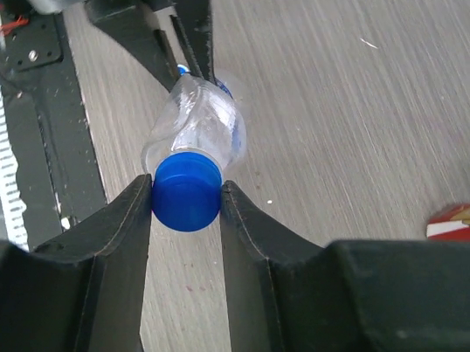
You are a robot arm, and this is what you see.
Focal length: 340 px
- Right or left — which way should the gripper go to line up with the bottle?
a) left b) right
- b)
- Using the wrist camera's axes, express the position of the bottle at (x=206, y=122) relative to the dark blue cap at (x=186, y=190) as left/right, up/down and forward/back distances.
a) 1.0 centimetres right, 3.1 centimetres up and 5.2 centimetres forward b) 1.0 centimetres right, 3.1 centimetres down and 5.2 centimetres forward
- a)
